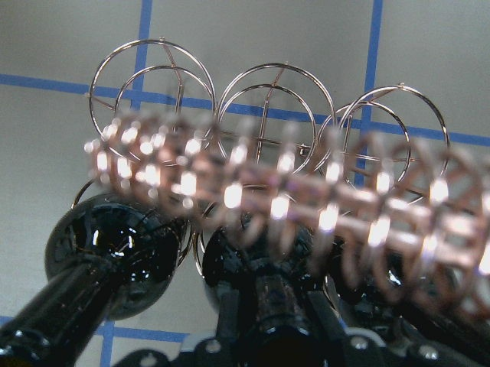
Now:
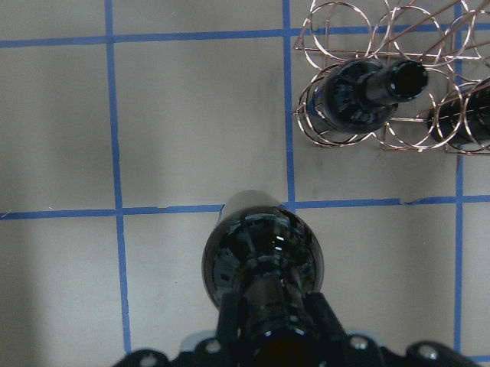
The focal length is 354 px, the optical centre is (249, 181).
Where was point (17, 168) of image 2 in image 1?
out of view
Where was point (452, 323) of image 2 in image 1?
out of view
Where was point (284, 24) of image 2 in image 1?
[133, 83]
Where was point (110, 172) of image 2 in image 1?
out of view
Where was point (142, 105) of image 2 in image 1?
out of view
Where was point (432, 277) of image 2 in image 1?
out of view
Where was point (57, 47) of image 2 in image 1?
out of view
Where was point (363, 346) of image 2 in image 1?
on the gripper
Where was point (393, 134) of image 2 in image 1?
hidden
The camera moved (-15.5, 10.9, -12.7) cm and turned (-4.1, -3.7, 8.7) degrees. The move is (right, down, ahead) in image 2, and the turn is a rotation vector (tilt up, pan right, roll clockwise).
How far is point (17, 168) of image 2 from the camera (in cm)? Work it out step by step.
Same point in image 1: out of view, so can't triangulate
Depth by eye ≈ 49.4 cm
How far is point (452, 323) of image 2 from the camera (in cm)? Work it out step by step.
Same point in image 1: out of view, so can't triangulate
Depth by eye ≈ 51.3 cm
